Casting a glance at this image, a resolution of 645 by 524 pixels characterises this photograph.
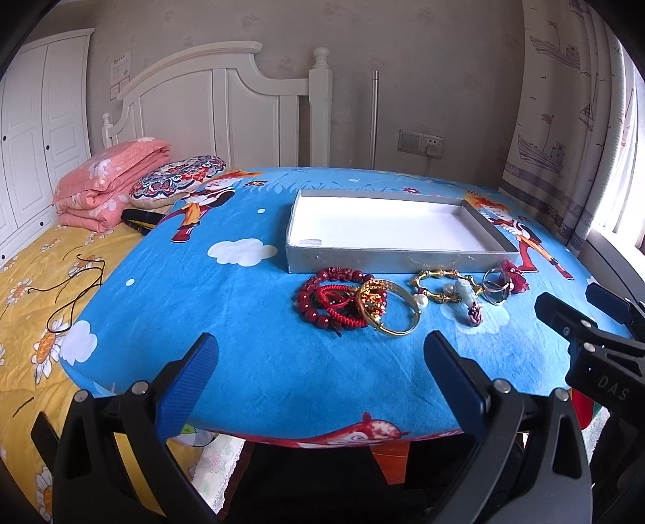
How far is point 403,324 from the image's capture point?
208 mm

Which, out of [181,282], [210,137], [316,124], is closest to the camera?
[181,282]

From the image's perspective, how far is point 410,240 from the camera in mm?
320

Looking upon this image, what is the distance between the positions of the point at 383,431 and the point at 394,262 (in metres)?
0.17

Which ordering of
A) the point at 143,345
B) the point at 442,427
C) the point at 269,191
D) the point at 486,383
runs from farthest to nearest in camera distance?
the point at 269,191 > the point at 143,345 > the point at 442,427 > the point at 486,383

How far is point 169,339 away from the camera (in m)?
0.18

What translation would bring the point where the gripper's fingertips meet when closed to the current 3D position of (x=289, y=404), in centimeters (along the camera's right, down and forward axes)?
(-2.2, 6.0, 1.9)

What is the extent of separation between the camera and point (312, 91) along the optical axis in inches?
29.39

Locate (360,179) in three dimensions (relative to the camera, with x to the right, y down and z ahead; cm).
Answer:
(9.1, -19.8, 54.5)

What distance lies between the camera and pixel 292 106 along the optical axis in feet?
2.68

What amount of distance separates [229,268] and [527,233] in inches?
21.30

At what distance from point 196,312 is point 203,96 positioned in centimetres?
110.7

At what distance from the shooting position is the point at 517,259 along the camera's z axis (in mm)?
296

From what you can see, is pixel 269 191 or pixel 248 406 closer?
pixel 248 406

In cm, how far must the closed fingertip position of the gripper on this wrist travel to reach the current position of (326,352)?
6.4

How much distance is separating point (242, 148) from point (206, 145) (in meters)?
0.21

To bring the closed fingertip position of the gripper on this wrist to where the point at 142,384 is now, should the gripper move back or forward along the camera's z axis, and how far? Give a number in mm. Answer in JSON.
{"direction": "back", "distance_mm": 68}

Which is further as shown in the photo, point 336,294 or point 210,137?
point 210,137

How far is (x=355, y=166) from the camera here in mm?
944

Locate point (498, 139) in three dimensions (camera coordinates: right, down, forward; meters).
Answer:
(0.699, -0.498, 0.707)

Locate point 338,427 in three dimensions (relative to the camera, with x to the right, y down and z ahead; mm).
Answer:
(11, 105, 137)

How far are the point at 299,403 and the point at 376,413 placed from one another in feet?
0.17

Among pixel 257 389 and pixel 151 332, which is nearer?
pixel 257 389

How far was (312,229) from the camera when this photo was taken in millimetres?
333

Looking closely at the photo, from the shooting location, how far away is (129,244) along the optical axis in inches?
25.58

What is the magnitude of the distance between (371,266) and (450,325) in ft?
0.33

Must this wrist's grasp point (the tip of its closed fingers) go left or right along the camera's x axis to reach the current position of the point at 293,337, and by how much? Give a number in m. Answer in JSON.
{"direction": "left", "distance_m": 0.023}
